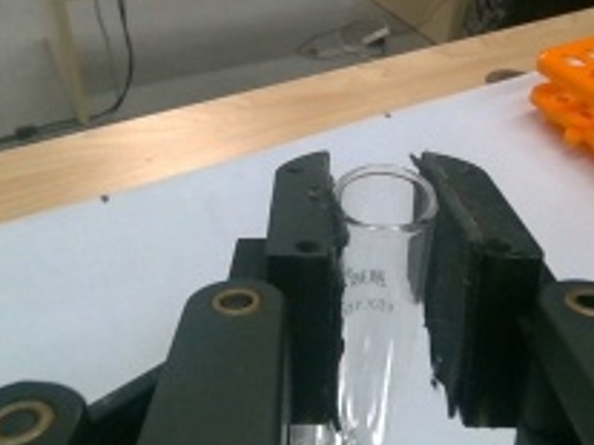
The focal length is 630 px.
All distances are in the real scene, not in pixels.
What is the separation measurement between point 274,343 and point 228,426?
0.51 inches

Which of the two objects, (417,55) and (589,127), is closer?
(589,127)

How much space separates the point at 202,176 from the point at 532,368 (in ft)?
1.041

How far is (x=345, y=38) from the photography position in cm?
199.7

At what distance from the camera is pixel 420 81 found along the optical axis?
51.2cm

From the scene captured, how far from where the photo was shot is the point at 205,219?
0.350 meters

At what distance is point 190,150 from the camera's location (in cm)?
43.0

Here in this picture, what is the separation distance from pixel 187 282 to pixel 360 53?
1.714 metres

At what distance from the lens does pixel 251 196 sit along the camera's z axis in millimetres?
366

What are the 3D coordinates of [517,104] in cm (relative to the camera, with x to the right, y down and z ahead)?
(16.2, -8.7, 45.0)

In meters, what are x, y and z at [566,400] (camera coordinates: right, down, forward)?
(0.029, 0.019, 0.066)

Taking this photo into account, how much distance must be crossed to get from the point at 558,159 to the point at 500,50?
20.0 cm

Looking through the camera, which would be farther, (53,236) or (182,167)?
(182,167)

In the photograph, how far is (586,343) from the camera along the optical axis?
6.6cm

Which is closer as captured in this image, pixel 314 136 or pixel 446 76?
pixel 314 136

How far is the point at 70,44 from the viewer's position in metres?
1.500

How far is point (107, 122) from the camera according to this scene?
1.598m

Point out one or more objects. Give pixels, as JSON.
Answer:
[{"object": "clear glass test tube", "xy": [380, 285]}]
